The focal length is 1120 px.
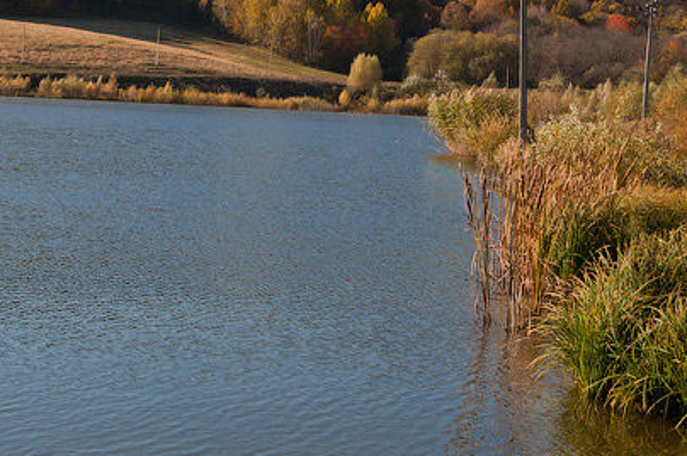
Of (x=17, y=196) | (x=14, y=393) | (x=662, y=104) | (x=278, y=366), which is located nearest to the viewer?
(x=14, y=393)

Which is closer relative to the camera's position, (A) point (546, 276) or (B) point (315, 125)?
(A) point (546, 276)

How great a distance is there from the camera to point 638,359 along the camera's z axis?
9.97 metres

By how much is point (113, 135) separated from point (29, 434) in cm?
3524

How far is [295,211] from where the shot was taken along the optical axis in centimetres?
2336

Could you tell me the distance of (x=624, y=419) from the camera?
9.67 meters

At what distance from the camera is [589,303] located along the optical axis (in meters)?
10.4

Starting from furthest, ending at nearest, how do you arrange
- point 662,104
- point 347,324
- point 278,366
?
point 662,104 > point 347,324 > point 278,366

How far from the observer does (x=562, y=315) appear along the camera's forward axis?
1068 cm

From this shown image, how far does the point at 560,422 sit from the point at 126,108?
58.4m

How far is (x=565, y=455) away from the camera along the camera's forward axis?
8597 mm

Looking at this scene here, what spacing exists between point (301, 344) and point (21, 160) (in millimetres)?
20367

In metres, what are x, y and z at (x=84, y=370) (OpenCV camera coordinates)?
(-2.30, 1.27, 9.83)

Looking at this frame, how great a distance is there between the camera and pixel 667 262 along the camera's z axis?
1107 cm

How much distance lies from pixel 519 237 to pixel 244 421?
5.26 meters

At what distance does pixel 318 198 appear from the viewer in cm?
2623

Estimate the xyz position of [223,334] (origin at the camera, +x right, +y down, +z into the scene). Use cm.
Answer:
(-127, 112, 1185)

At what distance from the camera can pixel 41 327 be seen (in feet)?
37.2

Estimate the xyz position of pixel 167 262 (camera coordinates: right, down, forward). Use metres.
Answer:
(-2.51, 0.50, 15.89)

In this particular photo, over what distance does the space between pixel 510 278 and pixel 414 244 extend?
648 cm

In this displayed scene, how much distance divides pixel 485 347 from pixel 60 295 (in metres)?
4.89

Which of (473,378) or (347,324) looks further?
(347,324)

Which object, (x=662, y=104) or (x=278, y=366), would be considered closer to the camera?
(x=278, y=366)
